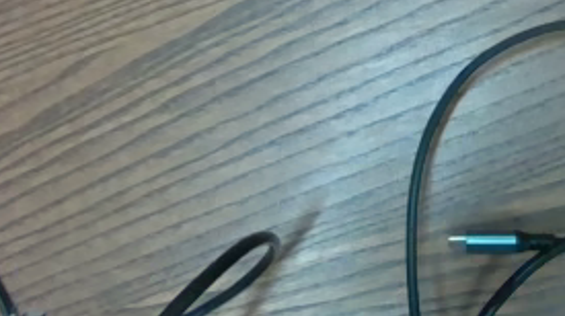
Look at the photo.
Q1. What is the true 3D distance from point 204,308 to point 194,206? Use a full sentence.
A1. Measured point to point, point 204,308 and point 194,206 are 1.8 in apart.

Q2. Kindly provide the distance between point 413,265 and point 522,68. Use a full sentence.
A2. A straight line from point 413,265 to point 522,68 would be 3.8 in long.

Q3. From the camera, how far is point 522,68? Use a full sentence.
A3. In camera coordinates, point 522,68 has a depth of 10.9 in.

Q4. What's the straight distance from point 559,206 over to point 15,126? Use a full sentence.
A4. Measured in 3D, the distance from point 559,206 to point 15,126 is 10.1 in.

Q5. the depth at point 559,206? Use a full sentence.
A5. The range from the camera to point 559,206 is 10.8 in.

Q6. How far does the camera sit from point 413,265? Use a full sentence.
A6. Looking through the camera, point 413,265 is about 11.3 in away.

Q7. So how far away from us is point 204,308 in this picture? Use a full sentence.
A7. The estimated depth of point 204,308 from the camera is 12.2 in.

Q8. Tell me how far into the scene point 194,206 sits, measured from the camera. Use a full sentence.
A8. Along the camera's viewing axis, point 194,206 is 12.4 in out.

